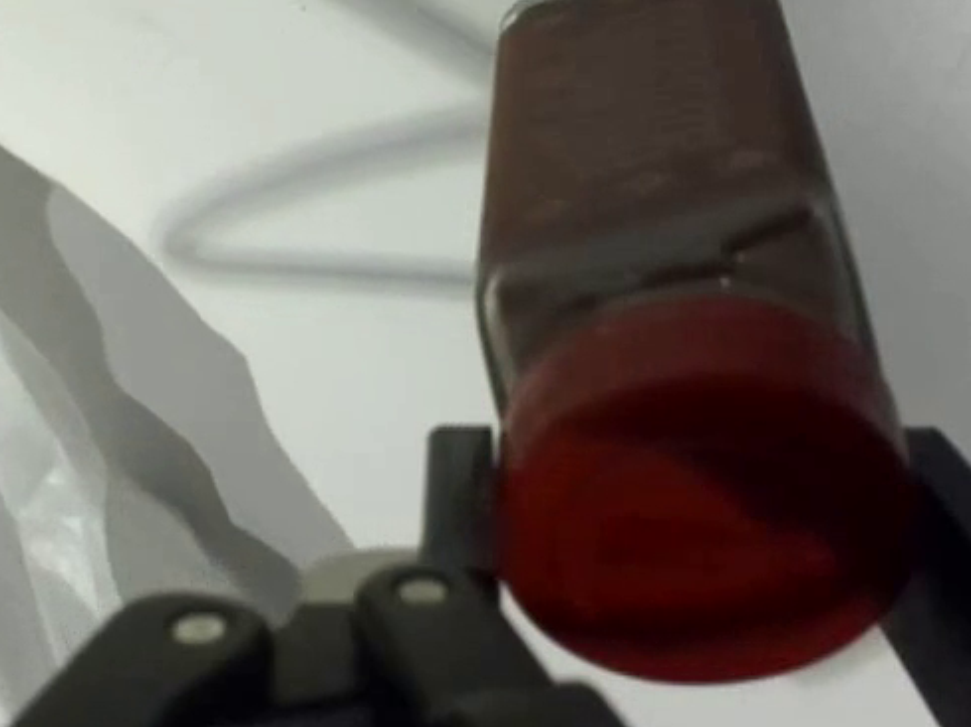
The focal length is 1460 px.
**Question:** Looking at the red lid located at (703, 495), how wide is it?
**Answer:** ~42 mm.

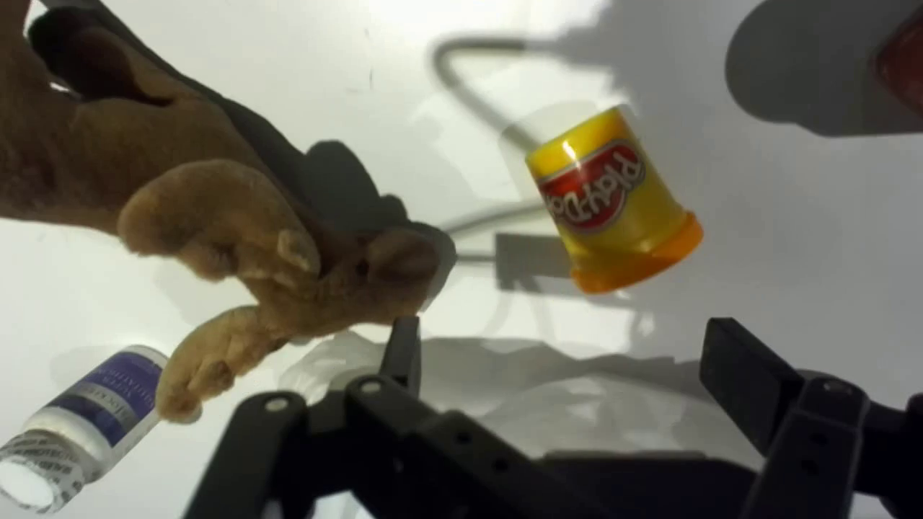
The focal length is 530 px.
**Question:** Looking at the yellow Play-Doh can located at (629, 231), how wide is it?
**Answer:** ~39 mm.

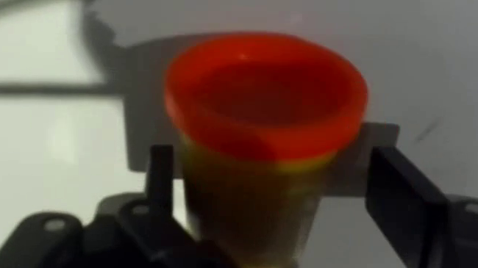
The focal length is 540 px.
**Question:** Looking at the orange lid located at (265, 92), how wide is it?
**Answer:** ~52 mm.

